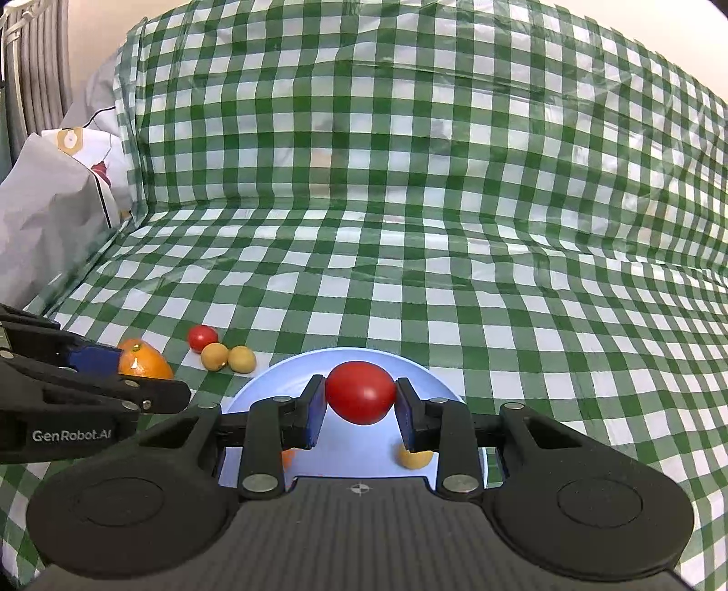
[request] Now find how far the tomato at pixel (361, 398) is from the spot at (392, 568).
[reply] 9.5 cm
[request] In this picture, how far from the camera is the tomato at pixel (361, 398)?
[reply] 13.3 cm
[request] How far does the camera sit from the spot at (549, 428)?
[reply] 7.6 cm
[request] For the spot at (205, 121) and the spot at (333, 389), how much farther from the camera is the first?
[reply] 33.7 cm
